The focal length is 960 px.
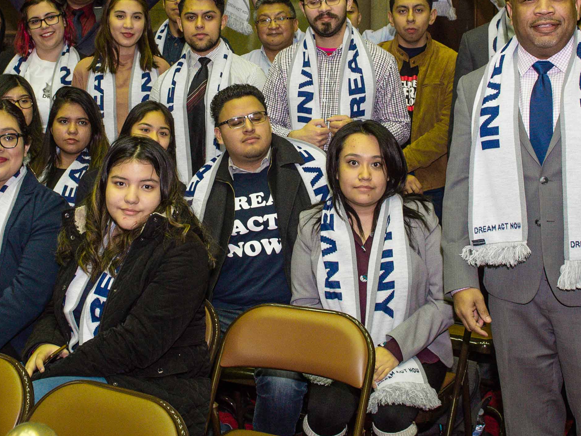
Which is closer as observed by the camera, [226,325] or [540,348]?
[540,348]

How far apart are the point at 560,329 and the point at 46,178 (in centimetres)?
204

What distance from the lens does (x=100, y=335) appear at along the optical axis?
2679mm

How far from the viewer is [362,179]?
3.07 m

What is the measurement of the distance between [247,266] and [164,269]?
0.72m

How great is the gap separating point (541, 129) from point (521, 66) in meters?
0.18

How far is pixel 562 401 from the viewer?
9.23ft

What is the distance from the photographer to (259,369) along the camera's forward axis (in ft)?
9.99

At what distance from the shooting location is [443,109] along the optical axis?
175 inches

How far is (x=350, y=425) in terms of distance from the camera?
294 cm

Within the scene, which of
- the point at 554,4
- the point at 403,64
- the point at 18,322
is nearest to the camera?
the point at 554,4

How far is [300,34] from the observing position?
4381 millimetres

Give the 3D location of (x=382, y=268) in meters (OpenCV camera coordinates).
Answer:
(0.29, 0.16, 3.10)

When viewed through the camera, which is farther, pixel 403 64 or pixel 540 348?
pixel 403 64

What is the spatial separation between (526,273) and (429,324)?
43 cm

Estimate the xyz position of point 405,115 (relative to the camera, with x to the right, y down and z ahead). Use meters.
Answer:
(0.48, -0.44, 4.14)

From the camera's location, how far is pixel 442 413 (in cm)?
320

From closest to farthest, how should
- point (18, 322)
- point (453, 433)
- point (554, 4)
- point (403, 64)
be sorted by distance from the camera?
1. point (554, 4)
2. point (18, 322)
3. point (453, 433)
4. point (403, 64)

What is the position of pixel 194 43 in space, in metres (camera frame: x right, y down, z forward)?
(-0.42, -0.77, 4.20)

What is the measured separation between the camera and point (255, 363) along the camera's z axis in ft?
9.25

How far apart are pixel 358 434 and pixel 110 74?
2316mm

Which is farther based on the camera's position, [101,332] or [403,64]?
[403,64]

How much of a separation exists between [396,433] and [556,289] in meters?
0.65
